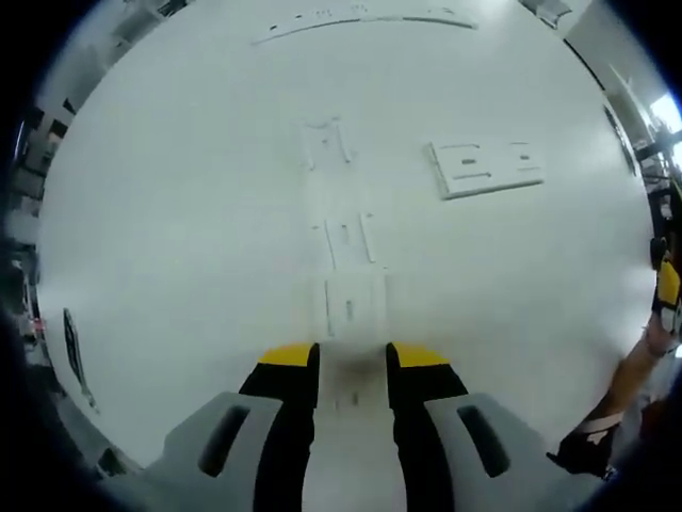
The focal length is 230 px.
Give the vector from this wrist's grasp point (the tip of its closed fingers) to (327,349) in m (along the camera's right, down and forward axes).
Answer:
(-0.012, 0.011, 0.012)

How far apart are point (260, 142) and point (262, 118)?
0.079ft

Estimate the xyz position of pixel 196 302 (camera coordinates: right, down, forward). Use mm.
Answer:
(-119, 38, 143)

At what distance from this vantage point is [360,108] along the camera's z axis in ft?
0.487

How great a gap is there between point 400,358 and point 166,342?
19.5cm

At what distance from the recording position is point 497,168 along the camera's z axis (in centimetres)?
14.1

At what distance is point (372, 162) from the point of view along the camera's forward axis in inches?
5.70

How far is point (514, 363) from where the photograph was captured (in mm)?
132

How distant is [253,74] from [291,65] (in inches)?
1.58

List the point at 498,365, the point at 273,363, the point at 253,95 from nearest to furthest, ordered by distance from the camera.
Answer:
1. the point at 273,363
2. the point at 498,365
3. the point at 253,95

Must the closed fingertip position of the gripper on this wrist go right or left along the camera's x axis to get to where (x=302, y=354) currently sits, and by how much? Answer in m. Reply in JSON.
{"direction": "left", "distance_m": 0.021}

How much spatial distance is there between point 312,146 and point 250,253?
0.282 ft

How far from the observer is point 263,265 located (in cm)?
14.2

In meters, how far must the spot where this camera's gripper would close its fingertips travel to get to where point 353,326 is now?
0.013

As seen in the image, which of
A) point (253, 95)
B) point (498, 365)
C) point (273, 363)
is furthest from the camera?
point (253, 95)

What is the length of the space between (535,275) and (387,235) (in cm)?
12.9

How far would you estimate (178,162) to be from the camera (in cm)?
15.1

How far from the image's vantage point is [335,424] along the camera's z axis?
0.431 ft

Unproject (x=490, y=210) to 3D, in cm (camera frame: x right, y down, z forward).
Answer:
(10.2, -3.1, 14.1)

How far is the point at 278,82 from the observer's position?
153 mm

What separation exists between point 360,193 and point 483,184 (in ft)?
0.302

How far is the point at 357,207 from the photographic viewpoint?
14.3cm

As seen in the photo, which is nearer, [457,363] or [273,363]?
[273,363]

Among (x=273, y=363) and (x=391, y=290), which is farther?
(x=391, y=290)

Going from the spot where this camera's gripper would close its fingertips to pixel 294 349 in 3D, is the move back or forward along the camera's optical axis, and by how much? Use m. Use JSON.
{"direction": "back", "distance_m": 0.019}

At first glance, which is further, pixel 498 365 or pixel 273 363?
pixel 498 365

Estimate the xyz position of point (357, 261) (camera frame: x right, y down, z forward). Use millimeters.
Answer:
(4, 5, 138)
